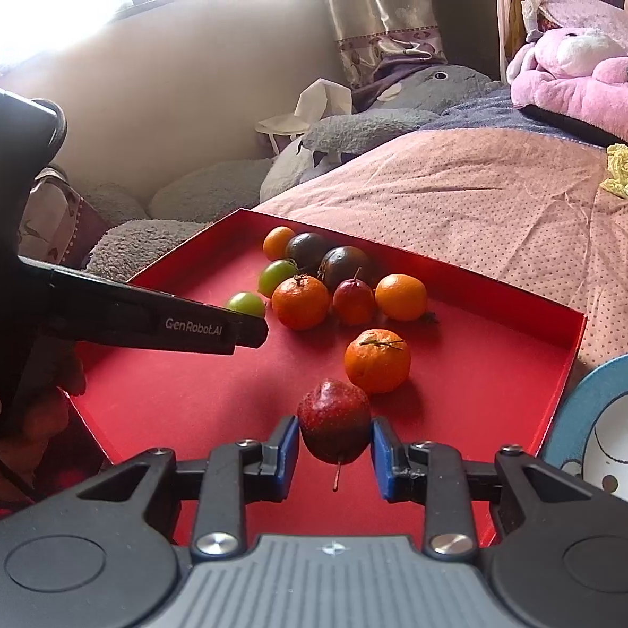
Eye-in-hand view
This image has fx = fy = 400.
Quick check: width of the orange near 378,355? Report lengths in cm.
3.8 cm

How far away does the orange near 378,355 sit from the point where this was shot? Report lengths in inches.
8.7 in

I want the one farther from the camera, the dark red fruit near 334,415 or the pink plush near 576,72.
the pink plush

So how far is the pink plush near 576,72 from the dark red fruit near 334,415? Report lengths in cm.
65.7 cm

